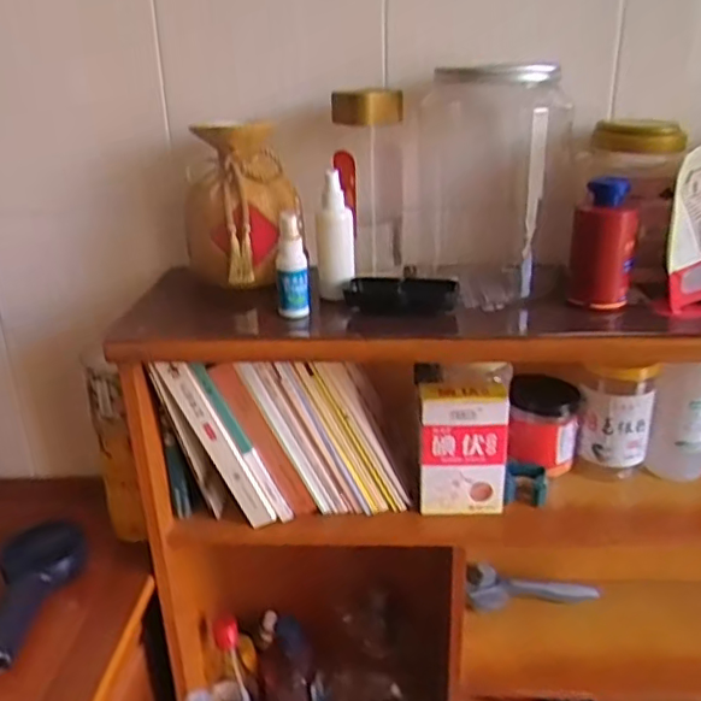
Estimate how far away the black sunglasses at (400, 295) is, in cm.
70.4
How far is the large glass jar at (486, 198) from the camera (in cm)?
73.7
